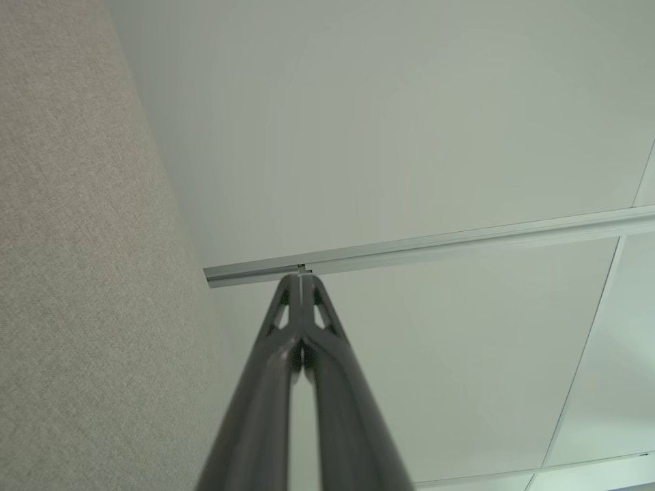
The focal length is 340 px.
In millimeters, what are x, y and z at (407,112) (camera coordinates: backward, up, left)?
(-598, 235, -140)

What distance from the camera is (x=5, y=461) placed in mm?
140

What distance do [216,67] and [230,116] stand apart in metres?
0.08

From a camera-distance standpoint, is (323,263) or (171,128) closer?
(171,128)

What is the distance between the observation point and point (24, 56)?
178mm

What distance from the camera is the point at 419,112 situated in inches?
23.56

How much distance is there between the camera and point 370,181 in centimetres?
66.1

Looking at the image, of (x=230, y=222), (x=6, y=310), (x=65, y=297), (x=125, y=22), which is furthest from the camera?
(x=230, y=222)

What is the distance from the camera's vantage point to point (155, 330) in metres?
0.28

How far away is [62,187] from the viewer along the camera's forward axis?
19.6cm

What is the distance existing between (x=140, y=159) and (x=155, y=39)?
339 millimetres

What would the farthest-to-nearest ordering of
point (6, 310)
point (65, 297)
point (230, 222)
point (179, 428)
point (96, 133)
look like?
point (230, 222) → point (179, 428) → point (96, 133) → point (65, 297) → point (6, 310)

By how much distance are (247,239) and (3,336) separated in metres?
0.57

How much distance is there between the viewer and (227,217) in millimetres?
683

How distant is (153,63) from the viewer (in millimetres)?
528

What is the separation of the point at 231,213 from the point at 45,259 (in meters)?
0.51

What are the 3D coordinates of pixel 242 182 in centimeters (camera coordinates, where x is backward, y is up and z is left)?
(-64.7, 12.4, 16.7)

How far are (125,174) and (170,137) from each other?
36.7cm

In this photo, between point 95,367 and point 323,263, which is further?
point 323,263

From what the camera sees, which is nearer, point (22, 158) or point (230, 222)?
point (22, 158)

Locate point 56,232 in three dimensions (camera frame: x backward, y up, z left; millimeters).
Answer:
(-187, 7, 160)

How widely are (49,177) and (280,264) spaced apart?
565 millimetres

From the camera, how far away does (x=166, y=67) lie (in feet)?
1.75
